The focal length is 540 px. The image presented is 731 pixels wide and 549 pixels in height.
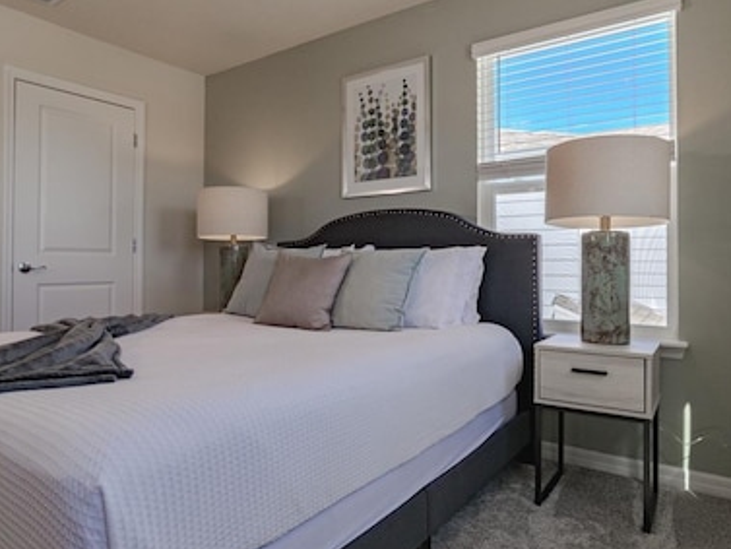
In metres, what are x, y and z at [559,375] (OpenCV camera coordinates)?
(0.78, 0.41, 2.26)

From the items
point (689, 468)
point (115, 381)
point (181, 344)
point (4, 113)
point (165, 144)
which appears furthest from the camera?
point (165, 144)

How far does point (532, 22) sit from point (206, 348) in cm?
234

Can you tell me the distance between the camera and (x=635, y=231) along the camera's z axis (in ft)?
8.60

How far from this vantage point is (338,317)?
249 centimetres

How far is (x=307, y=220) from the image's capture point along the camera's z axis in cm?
371

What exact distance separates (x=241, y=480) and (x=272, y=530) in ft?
0.52

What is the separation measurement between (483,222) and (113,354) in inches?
83.6

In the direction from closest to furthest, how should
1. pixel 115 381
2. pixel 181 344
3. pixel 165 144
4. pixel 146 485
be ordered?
pixel 146 485 → pixel 115 381 → pixel 181 344 → pixel 165 144

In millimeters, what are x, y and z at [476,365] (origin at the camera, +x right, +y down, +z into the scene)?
(411, 348, 2086)

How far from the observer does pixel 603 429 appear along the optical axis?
2.65m

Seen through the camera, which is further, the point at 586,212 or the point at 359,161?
the point at 359,161

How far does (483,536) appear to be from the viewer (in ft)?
6.44

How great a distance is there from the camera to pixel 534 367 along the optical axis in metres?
2.43

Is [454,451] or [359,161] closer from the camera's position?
[454,451]

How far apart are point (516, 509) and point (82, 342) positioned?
68.9 inches

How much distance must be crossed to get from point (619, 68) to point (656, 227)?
30.5 inches

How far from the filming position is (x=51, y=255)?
3367mm

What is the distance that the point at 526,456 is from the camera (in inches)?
106

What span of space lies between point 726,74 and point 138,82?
3.55 m

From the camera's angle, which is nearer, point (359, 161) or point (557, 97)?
point (557, 97)

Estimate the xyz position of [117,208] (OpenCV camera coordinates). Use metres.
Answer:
(-1.78, -0.47, 3.74)

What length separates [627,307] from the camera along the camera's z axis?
7.60ft
